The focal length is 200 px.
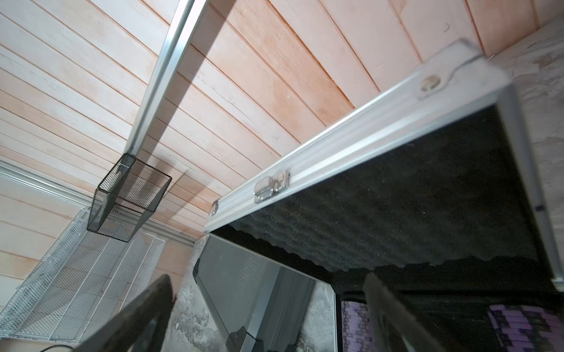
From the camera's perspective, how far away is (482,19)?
0.270m

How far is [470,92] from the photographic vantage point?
6.4cm

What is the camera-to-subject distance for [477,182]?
0.336 ft

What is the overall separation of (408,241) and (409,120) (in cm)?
13.9

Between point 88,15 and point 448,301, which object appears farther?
point 88,15

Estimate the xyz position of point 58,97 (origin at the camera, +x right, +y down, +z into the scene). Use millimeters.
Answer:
(-493, -166, 454)

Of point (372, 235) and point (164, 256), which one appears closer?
point (372, 235)

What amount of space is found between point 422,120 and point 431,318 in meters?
0.247

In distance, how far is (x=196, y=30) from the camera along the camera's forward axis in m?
0.338

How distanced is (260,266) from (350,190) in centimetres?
24.6

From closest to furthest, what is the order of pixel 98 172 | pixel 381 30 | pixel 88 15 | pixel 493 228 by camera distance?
pixel 493 228, pixel 381 30, pixel 88 15, pixel 98 172

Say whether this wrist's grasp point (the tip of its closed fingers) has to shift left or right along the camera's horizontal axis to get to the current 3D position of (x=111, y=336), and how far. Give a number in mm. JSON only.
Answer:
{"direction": "left", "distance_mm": 50}

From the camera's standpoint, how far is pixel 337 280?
0.897 ft

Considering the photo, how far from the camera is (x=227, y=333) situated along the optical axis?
323 millimetres

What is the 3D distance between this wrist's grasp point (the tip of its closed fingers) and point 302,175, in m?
0.056

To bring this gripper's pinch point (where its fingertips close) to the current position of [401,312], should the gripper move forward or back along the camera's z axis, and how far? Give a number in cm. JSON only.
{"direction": "back", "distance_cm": 2.6}

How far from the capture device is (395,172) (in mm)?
110

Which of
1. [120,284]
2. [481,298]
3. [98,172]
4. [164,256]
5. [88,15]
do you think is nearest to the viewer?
[481,298]

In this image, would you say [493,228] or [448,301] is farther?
[448,301]

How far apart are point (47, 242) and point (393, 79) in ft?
3.466

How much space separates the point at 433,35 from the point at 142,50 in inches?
19.18

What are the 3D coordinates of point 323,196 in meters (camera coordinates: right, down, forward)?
(0.038, 0.015, 0.143)

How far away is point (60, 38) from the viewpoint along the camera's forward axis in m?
0.367

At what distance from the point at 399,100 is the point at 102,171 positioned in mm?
801

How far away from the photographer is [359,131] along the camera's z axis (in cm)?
9.4

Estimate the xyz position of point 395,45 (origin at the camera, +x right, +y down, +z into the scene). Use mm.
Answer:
(196, -189, 308)

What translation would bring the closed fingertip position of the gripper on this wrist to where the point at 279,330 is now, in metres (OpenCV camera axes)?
(0.012, 0.164, 0.193)
